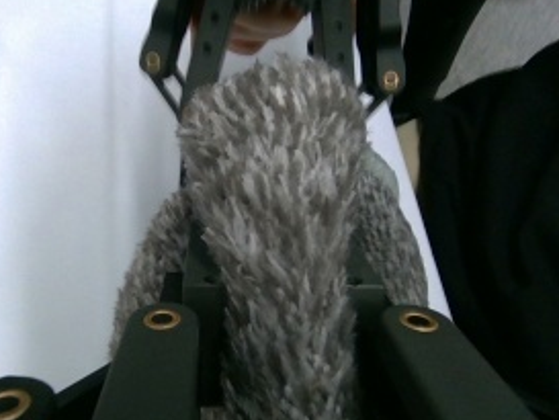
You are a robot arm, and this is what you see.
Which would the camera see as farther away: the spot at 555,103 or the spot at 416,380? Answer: spot at 555,103
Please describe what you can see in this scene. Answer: A fuzzy grey object, possibly a stuffed toy, sits between the black arms of a gripper with brass-coloured fittings. Behind it is a plain white surface, with part of a hand at the top. Dark material fills much of the right side.
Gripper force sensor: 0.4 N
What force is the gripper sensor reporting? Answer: The gripper force sensor reports 0.4 N.
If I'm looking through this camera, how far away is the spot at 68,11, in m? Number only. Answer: 0.305
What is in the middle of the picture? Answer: A grey furry object, like a plush toy
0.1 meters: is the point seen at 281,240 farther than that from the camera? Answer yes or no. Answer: No.
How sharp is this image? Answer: Slightly soft and grainy
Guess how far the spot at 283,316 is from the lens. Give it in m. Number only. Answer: 0.075
